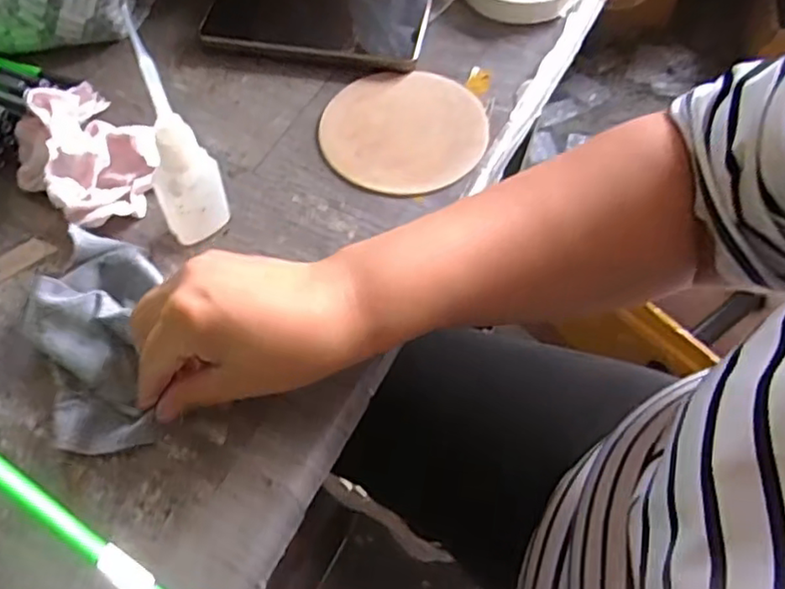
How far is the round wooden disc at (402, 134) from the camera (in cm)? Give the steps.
Opposite edges: (316, 134), (488, 134)
True size ~ 11.4 cm
Size in pixels = 488 - 316 = 172 px
Focal length ~ 640 px
Distance = focal length * true size / size in pixels = 640 * 11.4 / 172 = 42.4 cm
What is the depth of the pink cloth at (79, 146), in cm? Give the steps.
Opposite edges: (87, 82), (87, 228)
True size ~ 9.3 cm
Size in pixels = 228 - 82 = 146 px
Distance = focal length * true size / size in pixels = 640 * 9.3 / 146 = 40.8 cm
